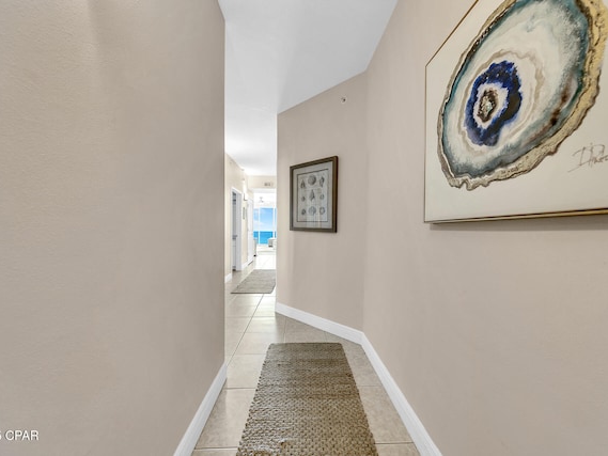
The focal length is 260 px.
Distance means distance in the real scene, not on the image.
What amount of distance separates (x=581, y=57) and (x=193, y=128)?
1402 millimetres

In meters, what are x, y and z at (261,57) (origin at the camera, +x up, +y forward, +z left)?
(1.46, 2.20, 0.36)

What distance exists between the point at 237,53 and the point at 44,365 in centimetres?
240

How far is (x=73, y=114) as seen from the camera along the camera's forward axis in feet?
1.96

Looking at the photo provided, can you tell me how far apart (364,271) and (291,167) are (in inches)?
60.6

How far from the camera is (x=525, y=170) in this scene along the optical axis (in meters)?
0.71

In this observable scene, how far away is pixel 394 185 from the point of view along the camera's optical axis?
5.58 ft

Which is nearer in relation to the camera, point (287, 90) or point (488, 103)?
point (488, 103)

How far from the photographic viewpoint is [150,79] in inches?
36.3

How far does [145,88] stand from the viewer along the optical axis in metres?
0.89

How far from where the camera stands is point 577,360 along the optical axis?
0.60 metres

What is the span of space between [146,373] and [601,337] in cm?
127

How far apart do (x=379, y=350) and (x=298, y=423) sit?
783 millimetres

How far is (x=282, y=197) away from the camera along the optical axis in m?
3.28

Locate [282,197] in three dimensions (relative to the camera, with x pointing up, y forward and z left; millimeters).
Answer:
(393, 3276, 269)

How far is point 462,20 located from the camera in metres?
0.97

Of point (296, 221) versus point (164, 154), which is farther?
point (296, 221)

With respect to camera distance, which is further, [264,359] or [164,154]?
[264,359]

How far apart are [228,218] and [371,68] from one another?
12.7ft

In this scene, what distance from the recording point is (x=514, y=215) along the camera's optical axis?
743 mm

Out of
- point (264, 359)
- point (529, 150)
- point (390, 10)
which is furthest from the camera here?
point (264, 359)

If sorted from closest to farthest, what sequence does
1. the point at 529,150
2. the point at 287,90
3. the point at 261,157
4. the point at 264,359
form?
the point at 529,150, the point at 264,359, the point at 287,90, the point at 261,157

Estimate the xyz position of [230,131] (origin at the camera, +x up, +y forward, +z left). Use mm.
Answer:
(1494, 4008, 1143)
